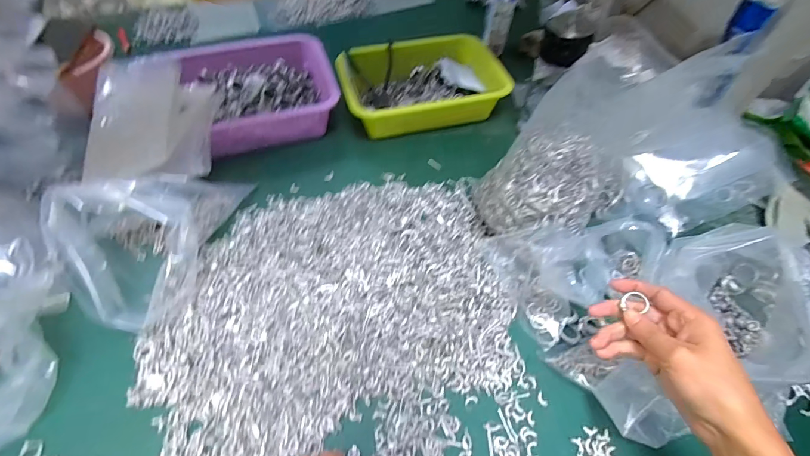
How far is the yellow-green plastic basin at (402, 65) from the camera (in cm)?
66.9
